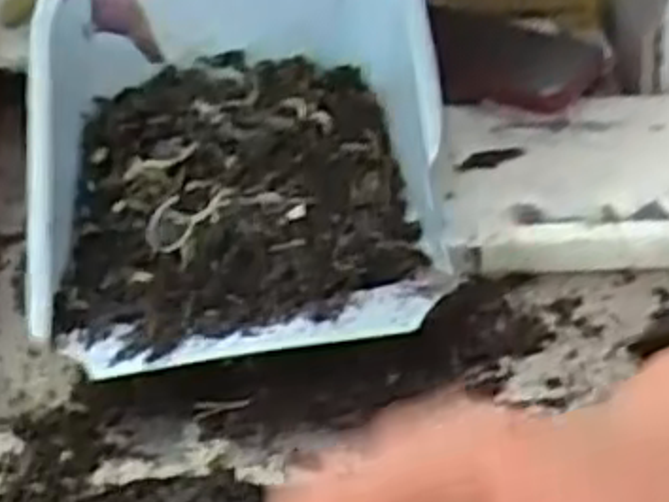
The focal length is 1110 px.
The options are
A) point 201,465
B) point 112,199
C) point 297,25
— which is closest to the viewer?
point 201,465

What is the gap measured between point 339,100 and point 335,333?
178 millimetres

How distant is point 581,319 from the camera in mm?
661

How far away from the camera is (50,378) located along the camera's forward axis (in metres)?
0.640

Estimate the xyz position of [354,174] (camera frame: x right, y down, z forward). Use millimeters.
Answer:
(12, -47, 692)

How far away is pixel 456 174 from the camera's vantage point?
722 mm

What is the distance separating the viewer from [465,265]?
68.0 centimetres

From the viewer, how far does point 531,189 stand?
71.0 cm

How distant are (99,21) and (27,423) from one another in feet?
0.826

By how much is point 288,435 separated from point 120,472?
0.308 feet

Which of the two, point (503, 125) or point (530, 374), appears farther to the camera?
point (503, 125)

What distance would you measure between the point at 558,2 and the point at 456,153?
19.5 centimetres

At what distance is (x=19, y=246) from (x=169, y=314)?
16.9 cm

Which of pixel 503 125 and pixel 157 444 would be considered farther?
pixel 503 125

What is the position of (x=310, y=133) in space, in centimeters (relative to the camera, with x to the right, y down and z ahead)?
(-1.5, -7.3, 69.0)

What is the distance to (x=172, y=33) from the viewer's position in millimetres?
704

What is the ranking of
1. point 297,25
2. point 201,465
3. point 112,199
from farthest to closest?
point 297,25 → point 112,199 → point 201,465

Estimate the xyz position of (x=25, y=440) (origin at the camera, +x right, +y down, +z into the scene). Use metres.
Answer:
(-0.173, 0.107, 0.604)

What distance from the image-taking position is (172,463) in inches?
23.35

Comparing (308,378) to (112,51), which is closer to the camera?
(308,378)

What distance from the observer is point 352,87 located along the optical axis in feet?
2.383

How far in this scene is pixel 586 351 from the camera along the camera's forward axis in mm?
642

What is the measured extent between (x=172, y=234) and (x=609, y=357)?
0.842 ft
